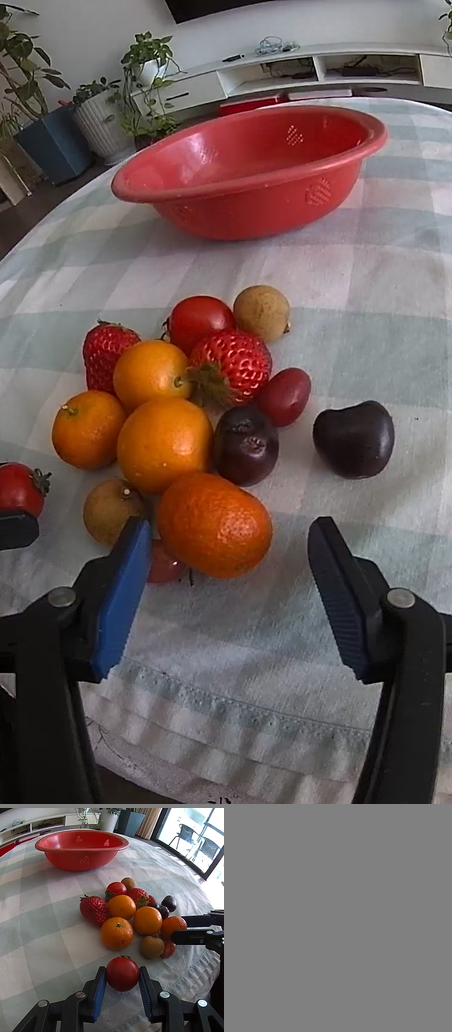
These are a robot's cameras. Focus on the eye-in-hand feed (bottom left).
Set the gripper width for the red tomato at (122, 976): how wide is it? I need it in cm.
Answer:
3.2 centimetres
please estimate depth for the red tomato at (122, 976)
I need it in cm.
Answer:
10.4 centimetres
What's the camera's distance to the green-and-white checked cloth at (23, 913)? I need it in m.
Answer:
0.142 metres
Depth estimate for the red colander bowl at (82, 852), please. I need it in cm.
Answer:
14.8 centimetres
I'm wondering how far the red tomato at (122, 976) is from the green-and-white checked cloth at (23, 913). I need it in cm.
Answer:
16.4 centimetres
